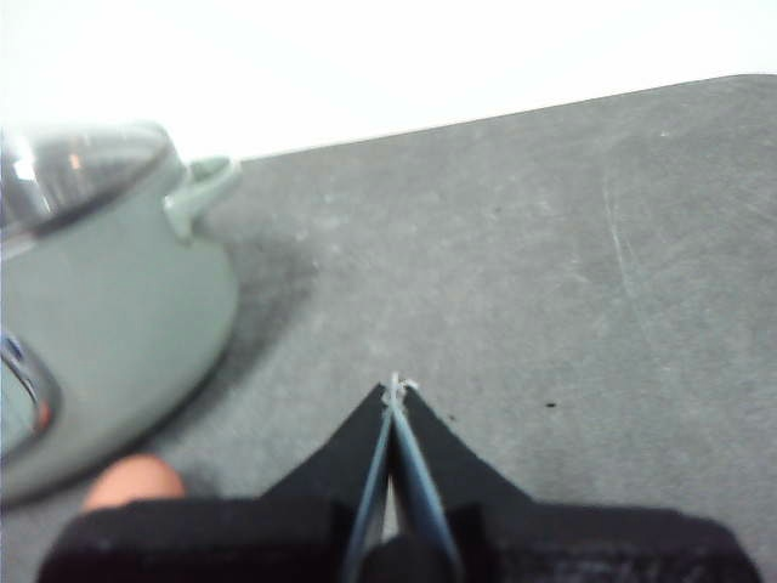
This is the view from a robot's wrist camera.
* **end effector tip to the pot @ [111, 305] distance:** 200 millimeters.
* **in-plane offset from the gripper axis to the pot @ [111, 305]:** Left by 142 millimeters / down by 33 millimeters.
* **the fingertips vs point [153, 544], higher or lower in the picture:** Higher.
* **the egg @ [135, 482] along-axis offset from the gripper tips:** 84 millimeters.
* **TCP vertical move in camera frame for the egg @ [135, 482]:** Down.
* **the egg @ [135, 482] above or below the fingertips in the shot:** Below.
